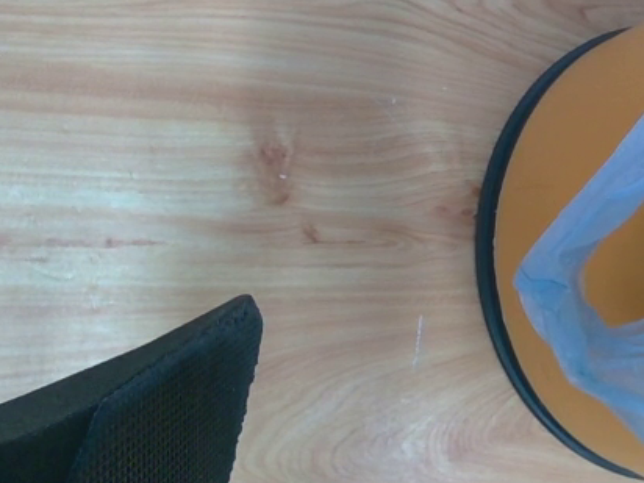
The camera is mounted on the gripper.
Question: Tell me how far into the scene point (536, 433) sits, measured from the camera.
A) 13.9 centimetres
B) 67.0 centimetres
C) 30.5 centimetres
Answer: C

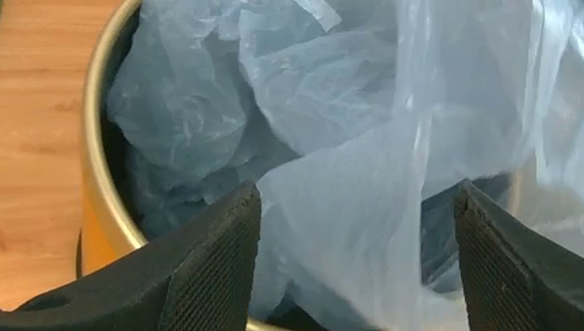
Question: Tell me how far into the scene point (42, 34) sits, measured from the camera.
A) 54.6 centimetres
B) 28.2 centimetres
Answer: A

